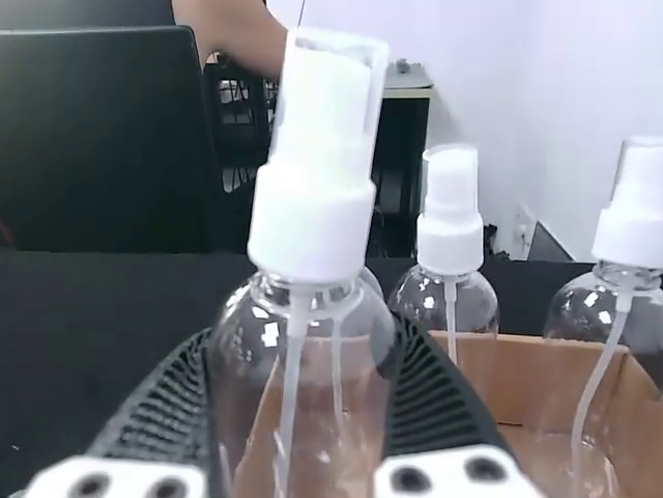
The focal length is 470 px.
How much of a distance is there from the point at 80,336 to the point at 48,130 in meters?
0.39

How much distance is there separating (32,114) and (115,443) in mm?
586

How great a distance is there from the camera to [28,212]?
62.0 centimetres

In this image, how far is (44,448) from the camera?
0.680ft

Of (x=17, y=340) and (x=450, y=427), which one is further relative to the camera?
(x=17, y=340)

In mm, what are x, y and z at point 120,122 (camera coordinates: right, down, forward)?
(-239, -142, 552)

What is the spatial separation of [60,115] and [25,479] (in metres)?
0.47

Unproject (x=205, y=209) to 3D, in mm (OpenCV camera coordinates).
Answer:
(-156, -46, 612)

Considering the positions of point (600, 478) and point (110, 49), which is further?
point (110, 49)

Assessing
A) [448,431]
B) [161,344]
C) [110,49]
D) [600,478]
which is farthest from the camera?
[110,49]

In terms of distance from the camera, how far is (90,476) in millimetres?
73

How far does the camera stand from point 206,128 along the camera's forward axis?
1.815 ft

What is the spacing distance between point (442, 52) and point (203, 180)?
0.99m

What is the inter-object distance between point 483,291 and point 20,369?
9.35 inches

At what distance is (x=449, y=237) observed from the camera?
143 mm

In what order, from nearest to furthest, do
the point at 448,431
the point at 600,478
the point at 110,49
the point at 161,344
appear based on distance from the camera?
the point at 448,431, the point at 600,478, the point at 161,344, the point at 110,49

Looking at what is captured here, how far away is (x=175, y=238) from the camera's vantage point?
637 mm

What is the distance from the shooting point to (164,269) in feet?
1.06

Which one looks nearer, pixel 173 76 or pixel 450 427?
pixel 450 427

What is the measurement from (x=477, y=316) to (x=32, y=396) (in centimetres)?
21.5

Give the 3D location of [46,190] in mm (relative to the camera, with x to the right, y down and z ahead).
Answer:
(-356, -69, 603)

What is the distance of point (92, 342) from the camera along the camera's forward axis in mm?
264

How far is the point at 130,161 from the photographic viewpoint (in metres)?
0.58
